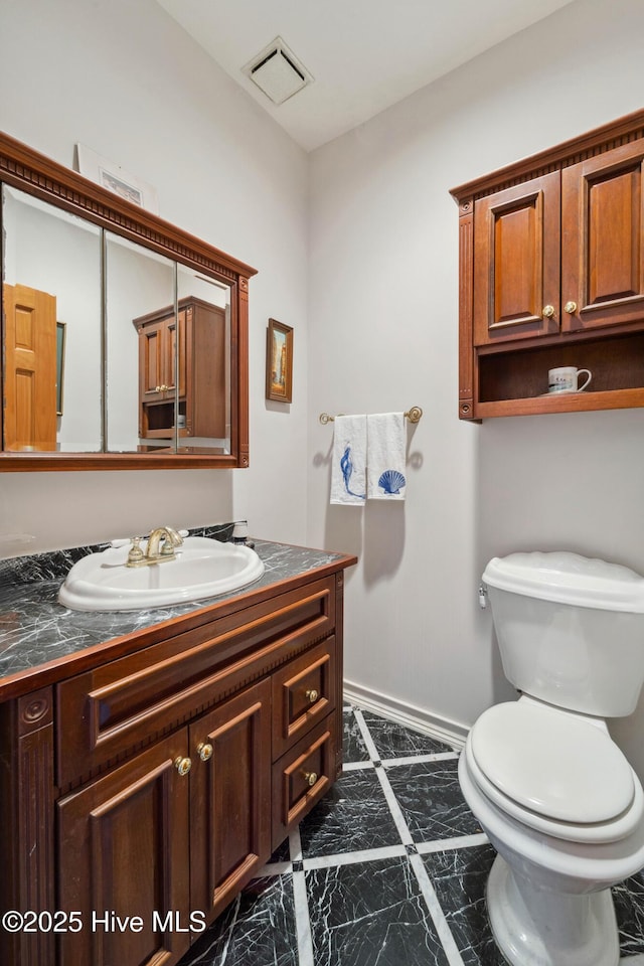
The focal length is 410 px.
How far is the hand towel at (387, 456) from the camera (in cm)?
175.4
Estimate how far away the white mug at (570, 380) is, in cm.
126.8
